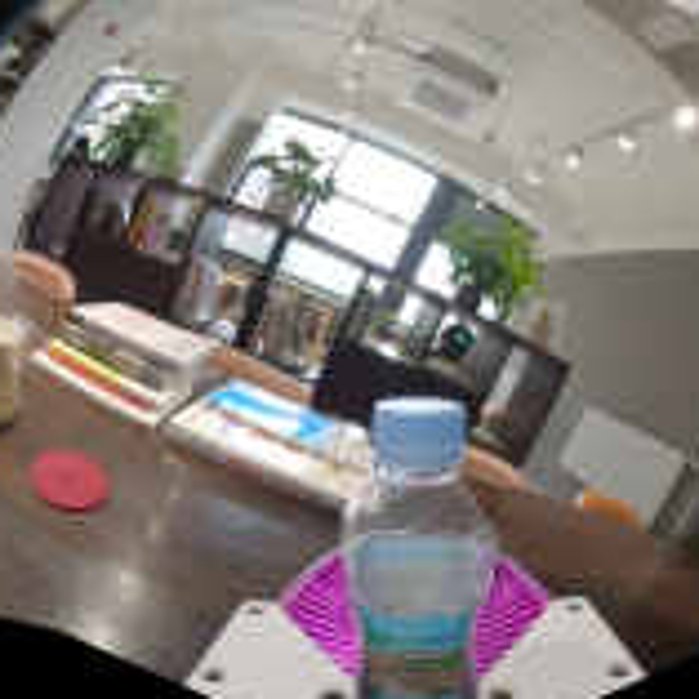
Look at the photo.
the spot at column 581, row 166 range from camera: 4.2 m
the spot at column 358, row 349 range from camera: 1.6 m
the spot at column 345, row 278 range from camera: 6.1 m
